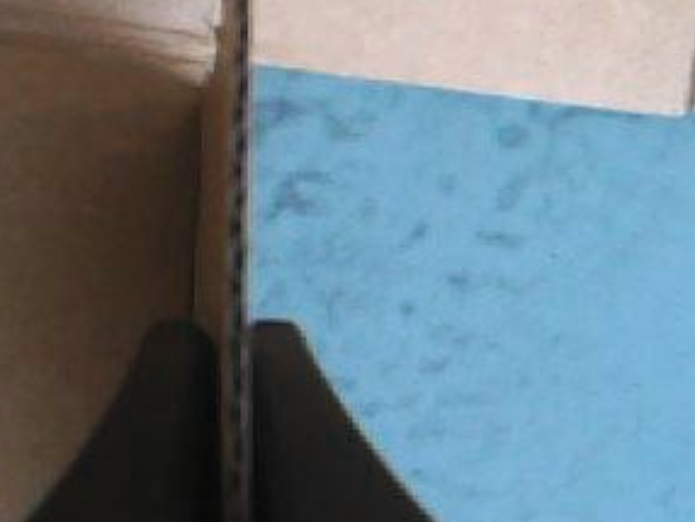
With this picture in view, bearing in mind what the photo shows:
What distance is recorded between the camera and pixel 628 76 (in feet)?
0.818

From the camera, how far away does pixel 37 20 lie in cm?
18.0

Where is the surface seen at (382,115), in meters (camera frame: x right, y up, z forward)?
(0.007, 0.027, 0.221)

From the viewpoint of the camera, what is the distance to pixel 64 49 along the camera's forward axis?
0.601 ft

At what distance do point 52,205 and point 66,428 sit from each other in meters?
0.038

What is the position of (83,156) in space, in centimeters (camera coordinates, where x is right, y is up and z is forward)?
(-4.2, 1.6, 18.9)

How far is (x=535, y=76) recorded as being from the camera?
0.237 m

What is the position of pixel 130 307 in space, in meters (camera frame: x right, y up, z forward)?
(-0.036, -0.008, 0.201)

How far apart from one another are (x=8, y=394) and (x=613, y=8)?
138 millimetres

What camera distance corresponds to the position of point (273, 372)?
0.354 ft

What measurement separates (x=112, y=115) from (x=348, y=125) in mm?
47

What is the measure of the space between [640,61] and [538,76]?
0.026 metres

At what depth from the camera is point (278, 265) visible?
0.218 metres

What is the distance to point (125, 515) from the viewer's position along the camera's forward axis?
3.36 inches

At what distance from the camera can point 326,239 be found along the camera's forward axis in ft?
0.731

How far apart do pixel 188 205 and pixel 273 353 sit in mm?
92

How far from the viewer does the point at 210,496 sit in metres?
0.100
